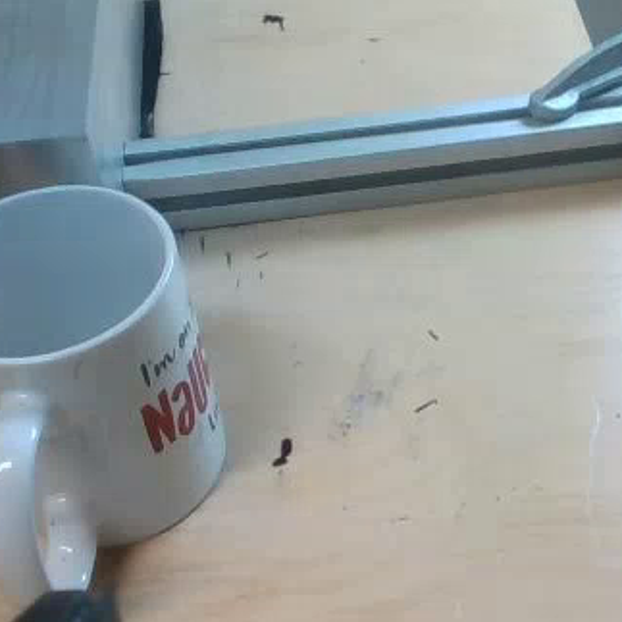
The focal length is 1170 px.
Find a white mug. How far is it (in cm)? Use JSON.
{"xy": [54, 320], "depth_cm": 41.4}
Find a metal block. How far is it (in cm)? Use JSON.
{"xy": [24, 70], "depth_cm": 46.6}
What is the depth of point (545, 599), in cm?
37.5
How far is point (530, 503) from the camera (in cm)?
40.1
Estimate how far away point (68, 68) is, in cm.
46.5
